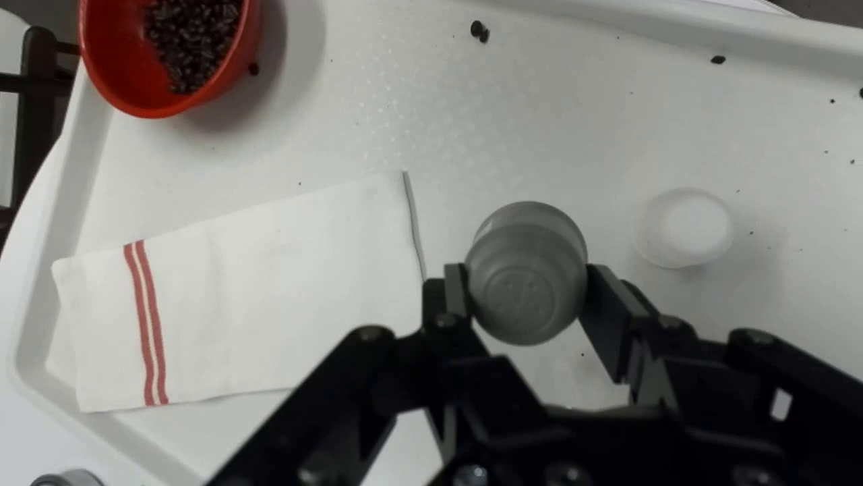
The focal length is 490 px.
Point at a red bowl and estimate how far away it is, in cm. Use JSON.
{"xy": [116, 61], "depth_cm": 40.1}
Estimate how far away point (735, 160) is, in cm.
27.9
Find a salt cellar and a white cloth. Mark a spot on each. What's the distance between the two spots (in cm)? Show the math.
Salt cellar: at (526, 273), depth: about 14.8 cm
White cloth: at (250, 290), depth: about 38.7 cm
Difference across the image: about 17.3 cm
Depth difference = 38.7 - 14.8 = 23.9 cm
Straight-line distance = sqrt(difference across the image^2 + depth difference^2) = sqrt(17.3^2 + 23.9^2) = 29.5 cm
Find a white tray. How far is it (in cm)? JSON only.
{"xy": [572, 129], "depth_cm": 31.0}
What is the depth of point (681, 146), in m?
0.289
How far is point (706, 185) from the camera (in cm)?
28.4
